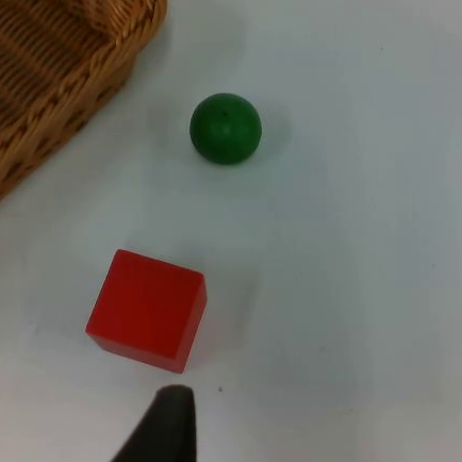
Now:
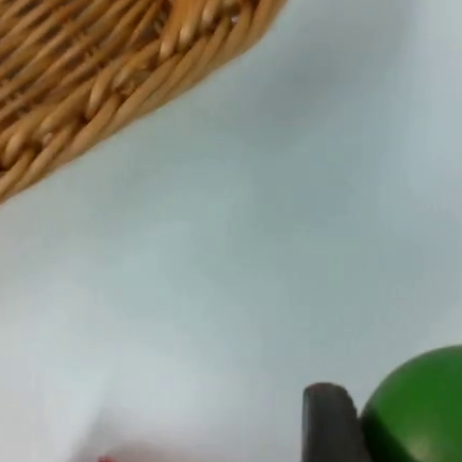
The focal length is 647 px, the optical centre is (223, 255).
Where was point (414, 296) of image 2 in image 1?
[283, 163]
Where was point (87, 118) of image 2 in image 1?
[89, 75]
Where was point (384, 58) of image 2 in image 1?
[237, 56]
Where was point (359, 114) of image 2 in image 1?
[231, 84]
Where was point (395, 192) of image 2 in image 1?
[259, 115]
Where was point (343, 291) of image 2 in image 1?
[244, 168]
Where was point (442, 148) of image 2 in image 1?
[278, 90]
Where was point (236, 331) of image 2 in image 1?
[191, 200]
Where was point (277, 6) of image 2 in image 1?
[161, 16]
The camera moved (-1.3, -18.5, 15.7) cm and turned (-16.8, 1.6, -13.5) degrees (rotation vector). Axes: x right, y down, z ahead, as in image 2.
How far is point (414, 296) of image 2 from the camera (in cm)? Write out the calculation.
Match in image 1: (283, 163)
Lens distortion: small
Without the rotation = (283, 163) rotated by (16.8, -1.6, 13.5) degrees = (314, -26)
Parallax in y = -26 - 296 = -322 px
Pixels from centre = -26 - 255 = -281 px
Depth = (focal length * move down - pixels from centre * move ahead) / parallax = (647 * (-18.5) - (-281) * 15.7) / (-322) = (-11969.5 - (-4411.7)) / (-322) = -7557.8 / (-322) = 23.5 cm
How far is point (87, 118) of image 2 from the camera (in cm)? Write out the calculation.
Match in image 1: (89, 75)
Lens distortion: small
Without the rotation = (89, 75) rotated by (16.8, -1.6, 13.5) degrees = (126, -190)
Parallax in y = -190 - 118 = -308 px
Pixels from centre = -190 - 255 = -445 px
Depth = (focal length * move down - pixels from centre * move ahead) / parallax = (647 * (-18.5) - (-445) * 15.7) / (-308) = (-11969.5 - (-6986.5)) / (-308) = -4983 / (-308) = 16.2 cm
